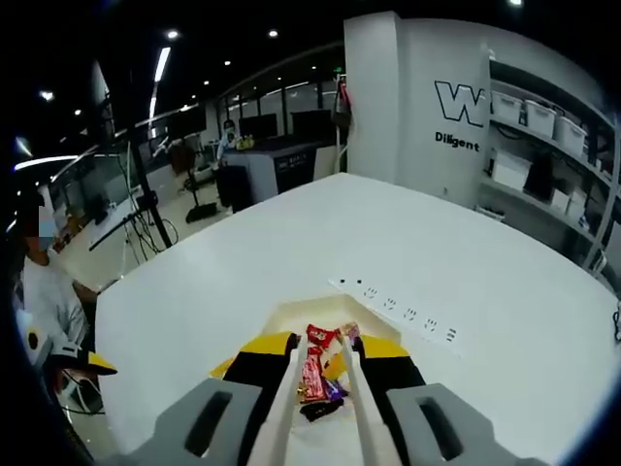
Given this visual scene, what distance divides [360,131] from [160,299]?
2495 millimetres

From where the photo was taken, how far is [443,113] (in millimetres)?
1651

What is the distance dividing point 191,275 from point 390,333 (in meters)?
0.447

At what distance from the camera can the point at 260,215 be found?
2.155ft

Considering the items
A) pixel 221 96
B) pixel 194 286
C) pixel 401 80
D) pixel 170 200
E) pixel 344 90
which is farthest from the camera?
pixel 221 96

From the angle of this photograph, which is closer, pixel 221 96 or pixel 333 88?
pixel 333 88

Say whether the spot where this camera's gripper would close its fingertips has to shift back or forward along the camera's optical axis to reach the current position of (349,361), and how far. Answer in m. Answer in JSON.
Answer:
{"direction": "back", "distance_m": 0.038}

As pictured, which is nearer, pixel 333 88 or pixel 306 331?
pixel 306 331

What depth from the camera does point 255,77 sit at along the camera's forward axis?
3343mm

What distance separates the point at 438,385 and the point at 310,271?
37.9 cm

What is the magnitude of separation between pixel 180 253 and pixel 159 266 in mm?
79

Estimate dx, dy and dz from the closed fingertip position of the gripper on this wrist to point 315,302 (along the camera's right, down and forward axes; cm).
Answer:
(-2.2, 4.1, 19.6)

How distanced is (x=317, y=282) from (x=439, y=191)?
230.3 cm

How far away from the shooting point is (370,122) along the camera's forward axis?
2.047 metres

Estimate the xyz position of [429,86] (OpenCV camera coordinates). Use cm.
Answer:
(120.5, -176.8, 157.6)

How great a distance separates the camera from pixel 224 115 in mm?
4235

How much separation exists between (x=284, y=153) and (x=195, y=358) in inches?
83.31

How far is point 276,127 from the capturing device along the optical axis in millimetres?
2586

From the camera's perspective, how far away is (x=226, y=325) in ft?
1.027

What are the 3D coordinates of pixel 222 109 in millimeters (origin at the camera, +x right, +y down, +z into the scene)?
(-2674, -3586, 4142)

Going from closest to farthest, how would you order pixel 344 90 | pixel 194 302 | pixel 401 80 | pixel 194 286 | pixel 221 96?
1. pixel 194 302
2. pixel 194 286
3. pixel 401 80
4. pixel 344 90
5. pixel 221 96

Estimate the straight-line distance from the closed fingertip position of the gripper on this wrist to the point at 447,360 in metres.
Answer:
0.246

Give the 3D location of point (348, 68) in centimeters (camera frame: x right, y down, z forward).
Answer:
(31.4, -210.2, 178.5)

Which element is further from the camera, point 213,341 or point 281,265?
point 281,265

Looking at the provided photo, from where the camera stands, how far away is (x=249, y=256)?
474mm

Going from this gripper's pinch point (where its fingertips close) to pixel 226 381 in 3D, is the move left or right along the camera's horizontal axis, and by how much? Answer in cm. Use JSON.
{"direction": "left", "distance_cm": 4.6}

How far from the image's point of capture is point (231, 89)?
3.696 metres
